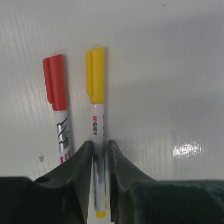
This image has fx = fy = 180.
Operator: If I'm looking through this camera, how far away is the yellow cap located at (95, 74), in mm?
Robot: 132 millimetres from the camera.
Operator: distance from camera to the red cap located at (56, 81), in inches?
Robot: 5.2 inches.
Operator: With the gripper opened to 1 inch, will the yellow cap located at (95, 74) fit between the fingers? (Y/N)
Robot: Y
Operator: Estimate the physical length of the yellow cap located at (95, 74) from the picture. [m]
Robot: It comes to about 0.040 metres.
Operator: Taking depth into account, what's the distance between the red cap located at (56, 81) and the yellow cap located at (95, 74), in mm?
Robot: I get 29 millimetres.
